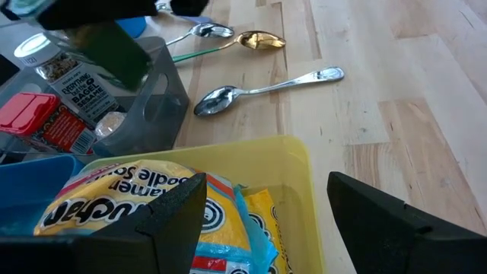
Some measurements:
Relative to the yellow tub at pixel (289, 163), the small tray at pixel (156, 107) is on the left in the image.
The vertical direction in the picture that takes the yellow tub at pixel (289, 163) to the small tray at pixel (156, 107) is up.
